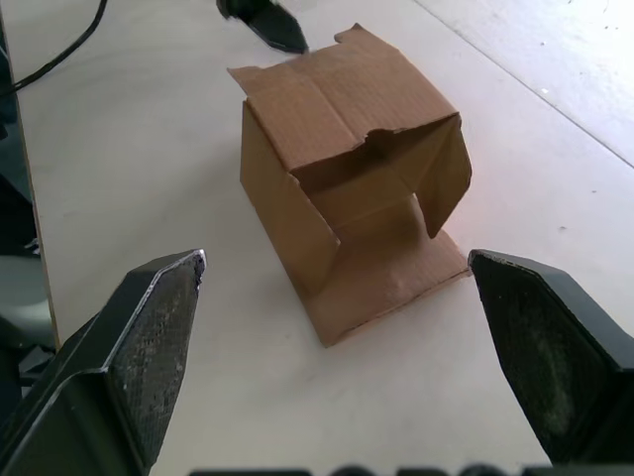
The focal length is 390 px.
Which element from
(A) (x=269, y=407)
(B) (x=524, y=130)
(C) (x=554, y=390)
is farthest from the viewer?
(B) (x=524, y=130)

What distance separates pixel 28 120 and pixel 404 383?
0.295 m

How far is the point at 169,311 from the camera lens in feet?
0.256

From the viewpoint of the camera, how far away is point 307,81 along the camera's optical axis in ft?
0.676

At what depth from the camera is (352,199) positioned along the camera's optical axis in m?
0.239

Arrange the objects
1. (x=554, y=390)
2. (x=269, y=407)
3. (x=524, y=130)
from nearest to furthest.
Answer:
(x=554, y=390)
(x=269, y=407)
(x=524, y=130)

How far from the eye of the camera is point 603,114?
0.971ft

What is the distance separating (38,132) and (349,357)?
0.820 feet

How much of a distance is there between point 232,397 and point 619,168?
28.6 centimetres

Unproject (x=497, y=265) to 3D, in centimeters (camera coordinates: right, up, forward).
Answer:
(4.1, -0.6, 8.9)

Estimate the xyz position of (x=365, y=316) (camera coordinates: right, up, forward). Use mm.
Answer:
(25, -42, 204)

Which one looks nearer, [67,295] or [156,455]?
[156,455]

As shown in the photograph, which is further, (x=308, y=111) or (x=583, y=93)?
(x=583, y=93)

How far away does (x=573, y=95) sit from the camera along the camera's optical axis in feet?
1.011

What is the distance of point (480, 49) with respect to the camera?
342 mm

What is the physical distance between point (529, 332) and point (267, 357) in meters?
0.140

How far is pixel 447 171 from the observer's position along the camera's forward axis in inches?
8.15

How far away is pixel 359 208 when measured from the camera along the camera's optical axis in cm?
23.7

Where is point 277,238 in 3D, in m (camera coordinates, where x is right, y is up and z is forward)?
(-0.022, -0.001, 0.212)

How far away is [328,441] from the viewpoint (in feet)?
0.566

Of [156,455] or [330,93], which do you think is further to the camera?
[330,93]

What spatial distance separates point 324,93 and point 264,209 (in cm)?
7.0

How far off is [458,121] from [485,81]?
0.159m
